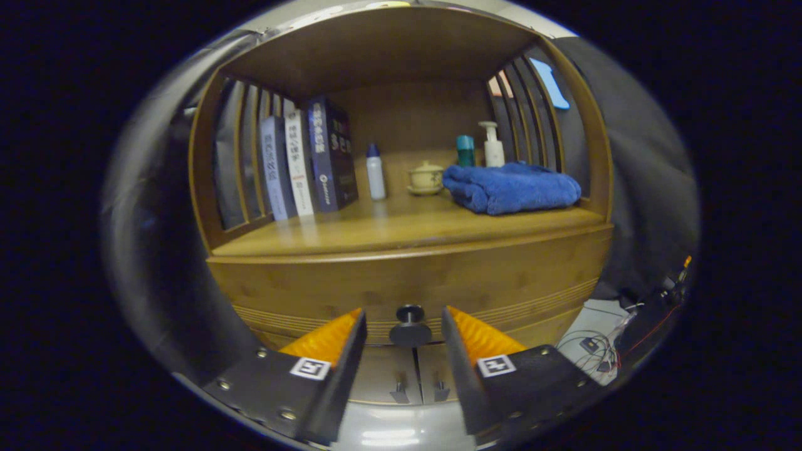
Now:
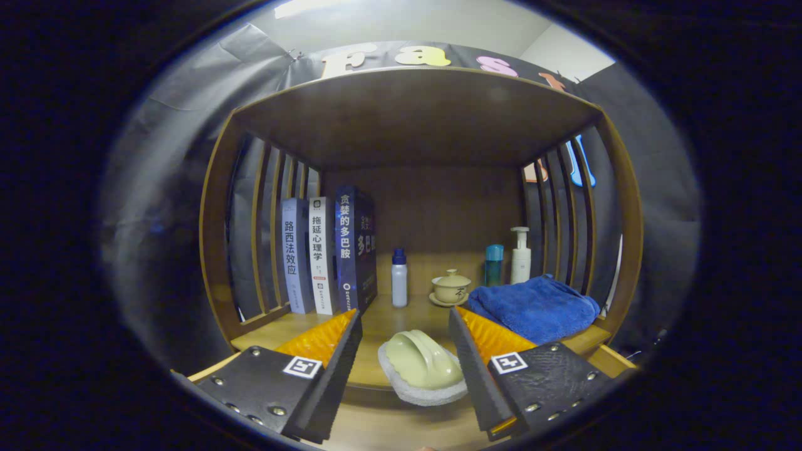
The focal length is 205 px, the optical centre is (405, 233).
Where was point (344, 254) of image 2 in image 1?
[319, 149]
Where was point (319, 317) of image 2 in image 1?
[302, 220]
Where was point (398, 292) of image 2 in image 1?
[375, 183]
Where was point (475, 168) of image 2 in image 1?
[441, 81]
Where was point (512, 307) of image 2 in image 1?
[480, 170]
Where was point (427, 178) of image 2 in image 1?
[394, 90]
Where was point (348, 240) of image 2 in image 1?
[321, 137]
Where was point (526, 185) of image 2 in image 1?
[492, 96]
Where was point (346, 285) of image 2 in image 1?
[322, 177]
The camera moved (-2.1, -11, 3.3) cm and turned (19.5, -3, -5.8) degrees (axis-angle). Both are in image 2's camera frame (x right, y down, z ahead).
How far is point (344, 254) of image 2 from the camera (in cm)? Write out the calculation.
Same point in image 1: (319, 149)
Lens distortion: too large to triangulate
Estimated depth: about 33.7 cm
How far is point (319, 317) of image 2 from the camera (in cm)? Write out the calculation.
Same point in image 1: (302, 220)
Lens distortion: too large to triangulate
Estimated depth: about 31.8 cm
